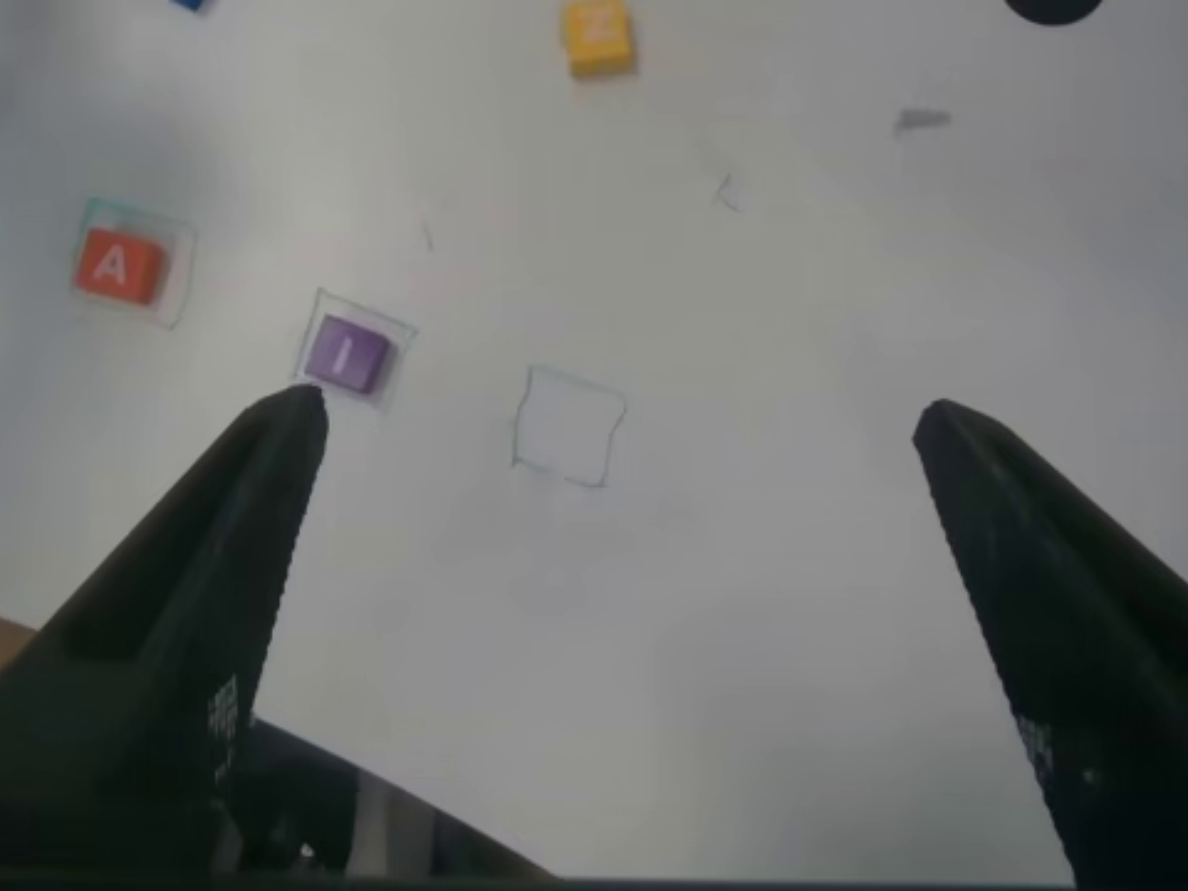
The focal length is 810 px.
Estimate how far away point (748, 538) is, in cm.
39.3
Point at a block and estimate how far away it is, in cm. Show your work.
Pixel: (122, 258)
Opposite edges: (82, 257), (159, 276)
Size in the image = sqrt((159 - 82)^2 + (276 - 257)^2) = 79 px
Actual size: about 3.5 cm
Distance from the camera = focal length * actual size / size in the image = 810 * 3.5 / 79 = 35.9 cm
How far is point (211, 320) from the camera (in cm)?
39.4
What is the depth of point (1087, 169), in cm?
39.9
